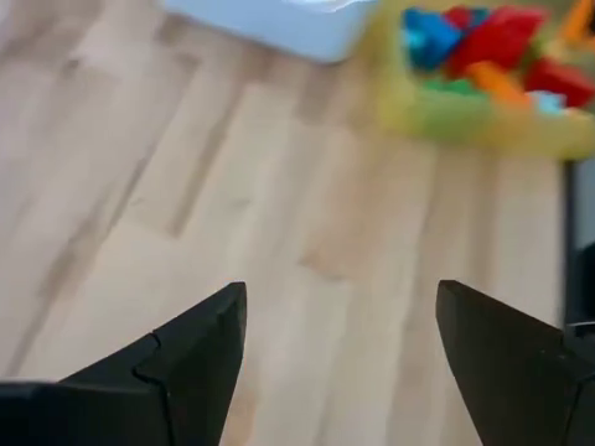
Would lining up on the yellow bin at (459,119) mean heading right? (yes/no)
yes
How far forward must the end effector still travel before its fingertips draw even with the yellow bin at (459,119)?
I'd say 0.255 m.
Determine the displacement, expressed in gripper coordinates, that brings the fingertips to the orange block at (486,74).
Shift 0.155 m to the right, 0.062 m up and 0.304 m forward.
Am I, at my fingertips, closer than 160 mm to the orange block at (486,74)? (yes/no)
no
